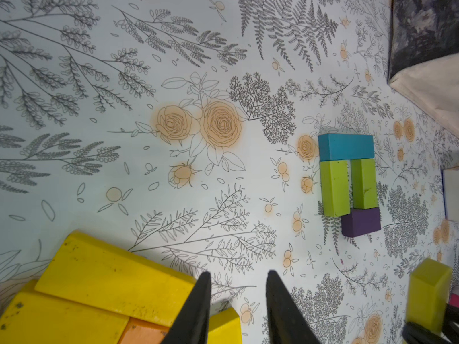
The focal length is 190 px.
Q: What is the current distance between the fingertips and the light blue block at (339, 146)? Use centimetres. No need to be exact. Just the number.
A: 19
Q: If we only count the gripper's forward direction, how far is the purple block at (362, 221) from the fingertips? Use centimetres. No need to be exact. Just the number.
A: 12
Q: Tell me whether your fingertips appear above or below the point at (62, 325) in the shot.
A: Above
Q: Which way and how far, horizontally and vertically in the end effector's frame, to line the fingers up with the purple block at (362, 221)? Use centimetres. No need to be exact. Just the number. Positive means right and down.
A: (16, 7)
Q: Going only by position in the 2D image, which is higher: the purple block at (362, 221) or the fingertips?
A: The purple block at (362, 221)
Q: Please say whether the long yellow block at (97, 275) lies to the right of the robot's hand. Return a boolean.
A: False
